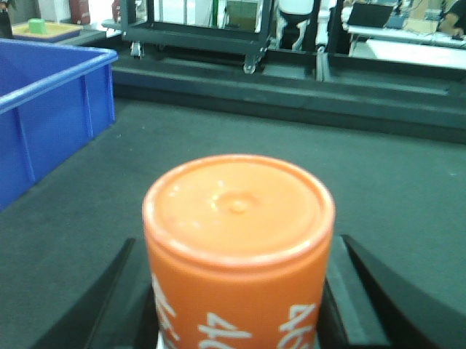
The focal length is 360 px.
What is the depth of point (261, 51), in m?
1.65
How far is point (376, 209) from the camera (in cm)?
64.7
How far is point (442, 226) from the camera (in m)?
0.62
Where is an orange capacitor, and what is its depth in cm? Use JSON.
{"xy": [239, 219], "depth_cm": 8.5}
